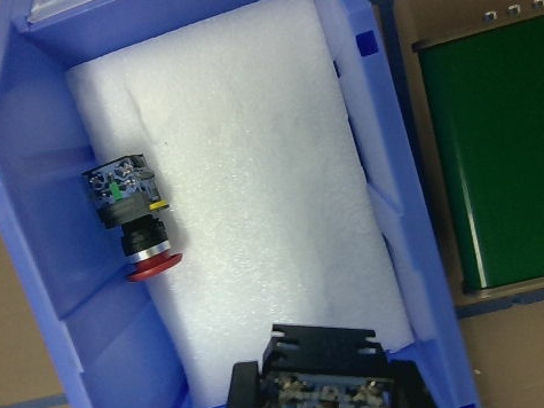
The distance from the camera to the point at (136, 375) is 0.332 m.
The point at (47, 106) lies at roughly 0.324 m from the camera.
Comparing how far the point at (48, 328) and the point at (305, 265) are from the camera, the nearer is the point at (48, 328).
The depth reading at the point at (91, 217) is 0.337 m.
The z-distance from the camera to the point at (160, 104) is 0.356 m.
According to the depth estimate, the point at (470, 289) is 0.332 m from the camera.
